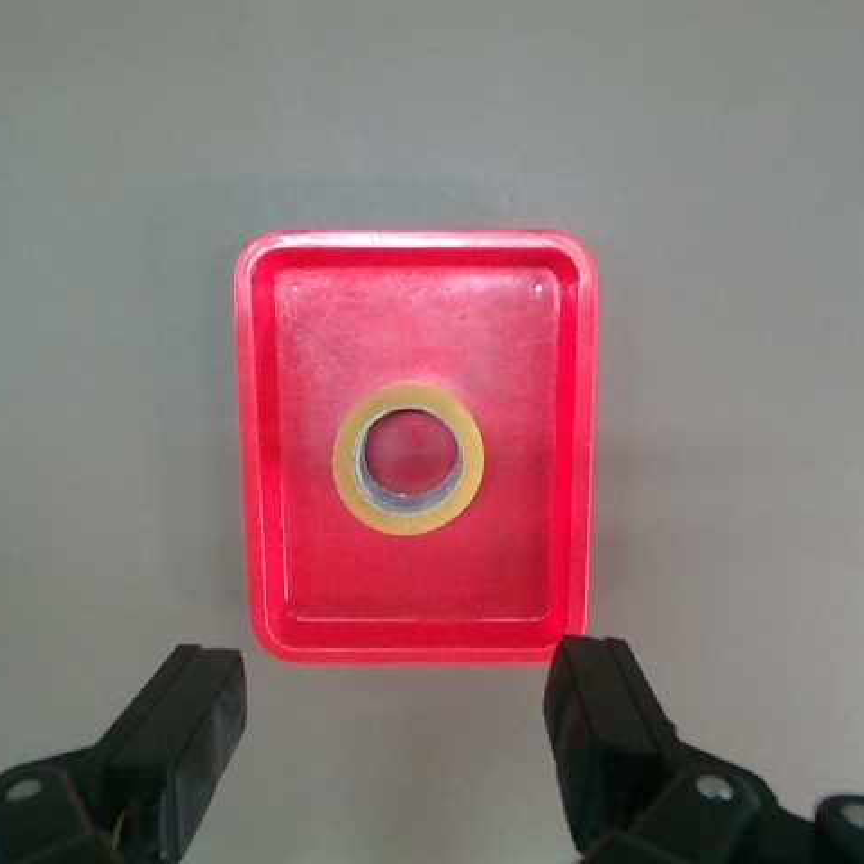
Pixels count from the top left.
If told to leave out the wider object, which of the red tray at (414, 368) or the tape roll would you keep? Answer: The tape roll
At the same range, which of the red tray at (414, 368) or the tape roll would return more points to a depth camera? Answer: The red tray
